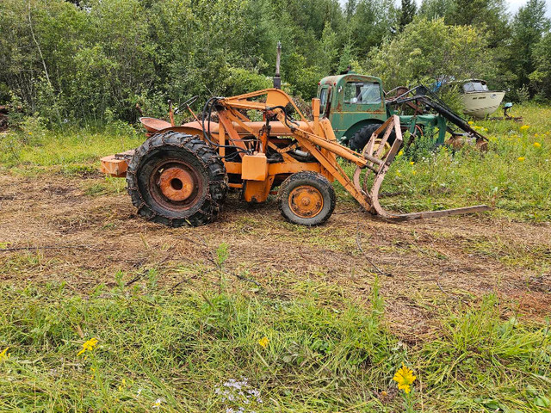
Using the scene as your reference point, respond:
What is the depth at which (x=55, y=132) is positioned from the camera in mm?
10648

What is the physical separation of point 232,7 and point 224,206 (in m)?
9.41

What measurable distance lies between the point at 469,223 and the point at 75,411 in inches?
179

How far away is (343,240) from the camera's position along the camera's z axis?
4.10 meters

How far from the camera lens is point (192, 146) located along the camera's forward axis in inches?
173

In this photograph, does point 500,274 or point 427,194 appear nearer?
point 500,274

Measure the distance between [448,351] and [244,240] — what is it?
230 centimetres

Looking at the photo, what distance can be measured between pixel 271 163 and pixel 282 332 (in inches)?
107

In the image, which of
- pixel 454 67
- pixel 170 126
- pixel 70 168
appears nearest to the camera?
pixel 170 126

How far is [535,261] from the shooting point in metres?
3.62

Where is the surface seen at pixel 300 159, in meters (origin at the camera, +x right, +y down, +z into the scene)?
(0.32, -0.62, 4.98)

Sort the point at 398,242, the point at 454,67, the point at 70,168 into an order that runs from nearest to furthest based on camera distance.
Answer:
the point at 398,242
the point at 70,168
the point at 454,67

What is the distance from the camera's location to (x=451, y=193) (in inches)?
226

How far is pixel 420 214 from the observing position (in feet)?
15.5

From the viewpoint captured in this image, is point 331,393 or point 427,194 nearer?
point 331,393

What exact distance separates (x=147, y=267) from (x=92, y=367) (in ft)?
4.37

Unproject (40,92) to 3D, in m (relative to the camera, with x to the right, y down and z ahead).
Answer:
(-6.55, -3.17, 10.48)

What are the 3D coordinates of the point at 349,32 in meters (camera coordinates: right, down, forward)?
(6.35, -15.04, 32.50)

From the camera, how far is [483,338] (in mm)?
2338

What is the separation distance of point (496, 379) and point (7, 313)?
310 centimetres

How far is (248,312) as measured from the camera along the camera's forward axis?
8.47ft

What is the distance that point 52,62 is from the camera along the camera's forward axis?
1146 centimetres

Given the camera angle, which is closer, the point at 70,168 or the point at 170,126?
the point at 170,126
